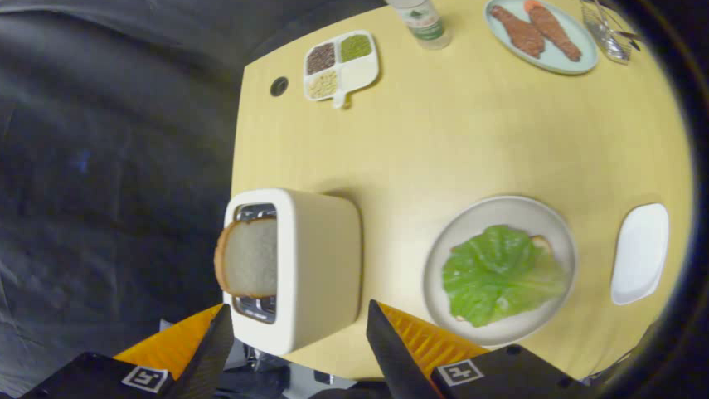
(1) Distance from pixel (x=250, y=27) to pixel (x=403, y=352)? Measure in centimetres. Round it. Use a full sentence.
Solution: Between pixel (x=403, y=352) and pixel (x=250, y=27), the distance is 83 cm.
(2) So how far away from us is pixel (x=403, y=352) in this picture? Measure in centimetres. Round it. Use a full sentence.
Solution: The range from the camera to pixel (x=403, y=352) is 9 cm.
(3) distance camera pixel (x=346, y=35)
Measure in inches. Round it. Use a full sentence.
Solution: Pixel (x=346, y=35) sits 18 in from the camera.
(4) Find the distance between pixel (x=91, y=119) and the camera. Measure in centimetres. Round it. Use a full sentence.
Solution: Looking through the camera, pixel (x=91, y=119) is about 41 cm away.
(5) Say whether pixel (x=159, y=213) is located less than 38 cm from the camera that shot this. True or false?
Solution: false
